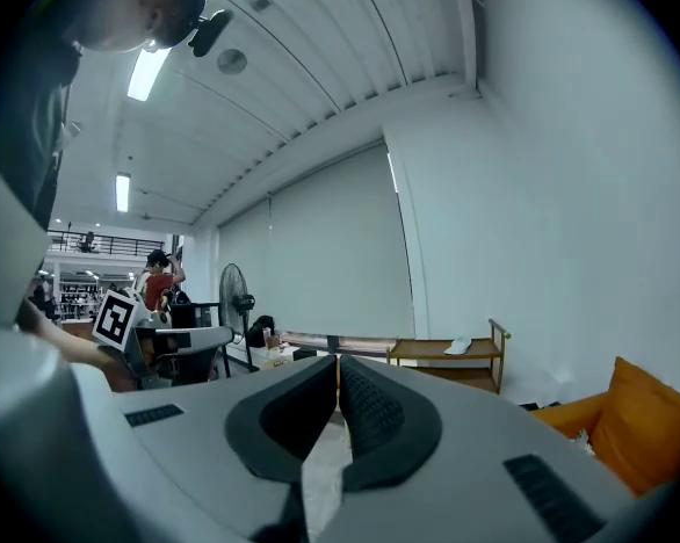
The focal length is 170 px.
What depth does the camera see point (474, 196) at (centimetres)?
100.7 cm
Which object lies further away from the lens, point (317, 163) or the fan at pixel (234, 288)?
point (317, 163)
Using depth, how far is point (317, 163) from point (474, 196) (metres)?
1.660 m
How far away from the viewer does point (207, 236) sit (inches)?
118.9 in
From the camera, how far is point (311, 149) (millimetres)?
1658 mm
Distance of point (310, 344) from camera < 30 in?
no
